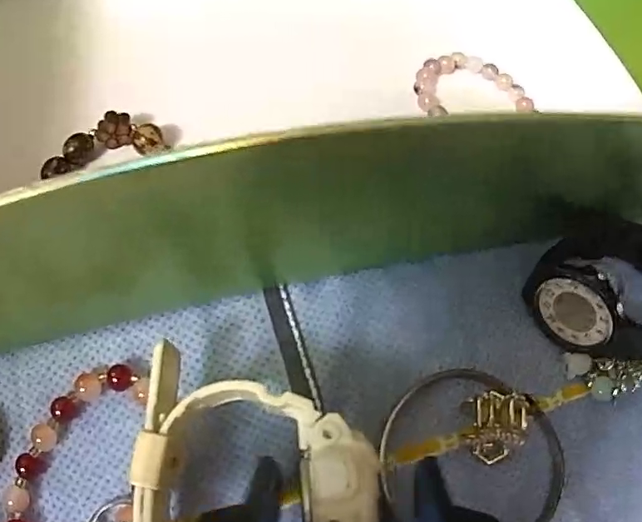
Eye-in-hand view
Find the depth of the surface at (557, 334). In cm, please.
15.8

The surface at (61, 216) or the surface at (598, 252), farther from camera?
surface at (598, 252)

What's the length of the vector from the surface at (557, 334) to the surface at (293, 213), in cm?
10.0

Does the surface at (258, 68) lie farther from the camera than the surface at (568, 168)? True or false?
True

Depth of the surface at (293, 213) from the viewer, in cm?
12.0

distance from camera to the surface at (498, 260), in cm?
17.5

Let me check the distance from the surface at (258, 68) to the surface at (498, 260). In cm, please.
12.1

